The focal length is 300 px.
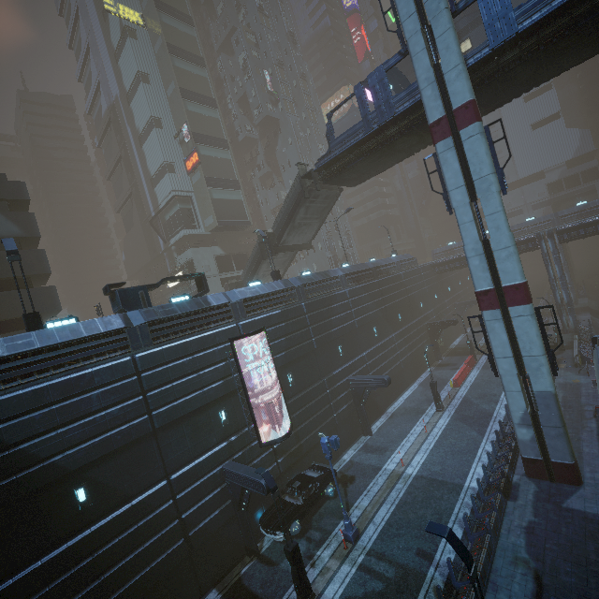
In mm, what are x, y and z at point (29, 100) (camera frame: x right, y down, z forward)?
(-69139, -50925, 76688)

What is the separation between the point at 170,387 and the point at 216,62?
200 ft

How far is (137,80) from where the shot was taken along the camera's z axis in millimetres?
39438

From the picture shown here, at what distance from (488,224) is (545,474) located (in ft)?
42.4

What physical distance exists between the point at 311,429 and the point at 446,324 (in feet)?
76.8

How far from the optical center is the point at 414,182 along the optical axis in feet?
247

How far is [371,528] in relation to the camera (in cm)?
1541

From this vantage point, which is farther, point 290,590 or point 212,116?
point 212,116

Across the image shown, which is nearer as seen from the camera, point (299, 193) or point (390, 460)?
point (390, 460)

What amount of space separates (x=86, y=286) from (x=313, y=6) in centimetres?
8880

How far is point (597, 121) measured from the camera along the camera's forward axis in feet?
259

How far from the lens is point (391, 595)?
1194 centimetres

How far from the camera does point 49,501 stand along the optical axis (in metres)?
11.2

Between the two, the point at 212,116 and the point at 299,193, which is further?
the point at 212,116

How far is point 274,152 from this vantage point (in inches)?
2148

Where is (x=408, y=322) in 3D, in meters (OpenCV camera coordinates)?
(12.69, 2.67, 34.84)

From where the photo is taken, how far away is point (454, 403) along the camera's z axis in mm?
25688

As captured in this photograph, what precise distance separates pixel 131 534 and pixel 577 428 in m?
25.0

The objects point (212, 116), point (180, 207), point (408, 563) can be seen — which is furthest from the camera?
point (212, 116)

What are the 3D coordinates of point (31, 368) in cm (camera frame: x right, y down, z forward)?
(-1053, 270, 1177)

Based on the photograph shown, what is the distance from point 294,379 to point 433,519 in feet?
35.1

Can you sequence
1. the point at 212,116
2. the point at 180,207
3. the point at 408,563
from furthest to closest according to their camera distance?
the point at 212,116 → the point at 180,207 → the point at 408,563

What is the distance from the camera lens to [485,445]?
1930cm
